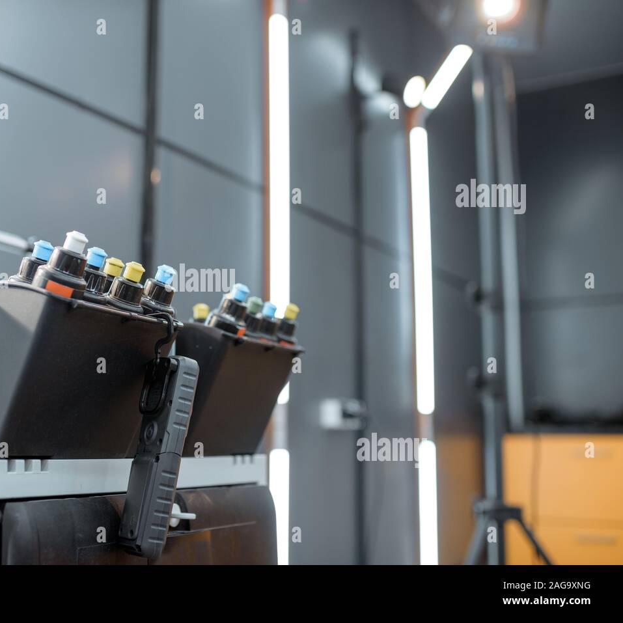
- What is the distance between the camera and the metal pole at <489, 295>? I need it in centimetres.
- around 482.2 centimetres
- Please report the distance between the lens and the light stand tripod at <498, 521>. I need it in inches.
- around 175.1 inches
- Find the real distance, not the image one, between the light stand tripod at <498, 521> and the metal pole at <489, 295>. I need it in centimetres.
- around 97.6 centimetres
